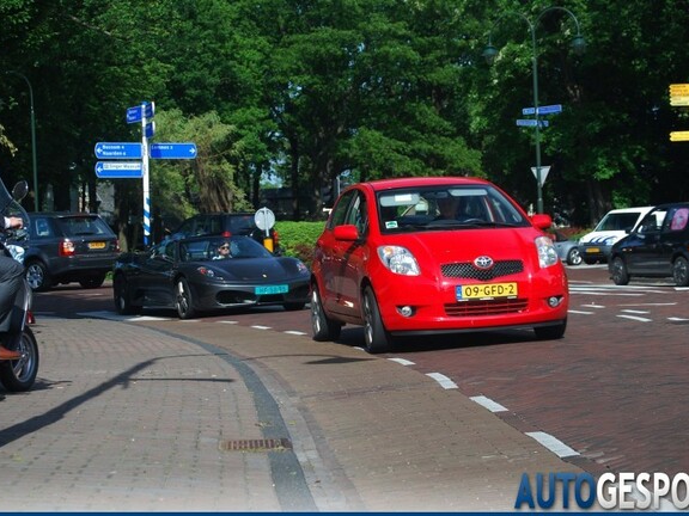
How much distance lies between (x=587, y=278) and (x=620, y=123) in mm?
23394

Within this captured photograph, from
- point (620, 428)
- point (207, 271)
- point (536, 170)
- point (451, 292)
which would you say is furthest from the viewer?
point (536, 170)

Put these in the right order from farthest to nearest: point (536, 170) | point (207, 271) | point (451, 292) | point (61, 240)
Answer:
point (536, 170) > point (61, 240) > point (207, 271) > point (451, 292)

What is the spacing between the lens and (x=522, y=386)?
10622 millimetres

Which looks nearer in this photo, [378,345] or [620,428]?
[620,428]

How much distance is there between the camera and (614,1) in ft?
169

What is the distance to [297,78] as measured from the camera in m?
74.3

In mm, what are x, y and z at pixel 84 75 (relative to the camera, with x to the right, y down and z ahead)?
(-9394, -6587, 48950)

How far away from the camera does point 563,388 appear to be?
10296 mm

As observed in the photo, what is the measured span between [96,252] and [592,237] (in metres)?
17.4

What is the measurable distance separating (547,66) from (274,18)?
2482 centimetres

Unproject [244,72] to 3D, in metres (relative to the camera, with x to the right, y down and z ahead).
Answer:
(-5.45, -10.15, 74.02)

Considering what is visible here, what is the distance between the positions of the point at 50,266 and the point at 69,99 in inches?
754

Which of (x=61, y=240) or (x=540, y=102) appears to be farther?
(x=540, y=102)

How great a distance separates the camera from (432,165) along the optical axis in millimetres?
76547

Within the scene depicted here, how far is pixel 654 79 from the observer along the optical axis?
52.7m

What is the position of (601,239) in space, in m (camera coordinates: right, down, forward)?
(8.18, -0.59, 43.36)

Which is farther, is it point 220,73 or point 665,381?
point 220,73

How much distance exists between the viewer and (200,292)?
22.1m

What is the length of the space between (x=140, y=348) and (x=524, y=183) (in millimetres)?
50247

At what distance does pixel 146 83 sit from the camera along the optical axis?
179 ft

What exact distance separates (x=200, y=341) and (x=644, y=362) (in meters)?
7.04

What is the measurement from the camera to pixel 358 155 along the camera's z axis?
73947 millimetres
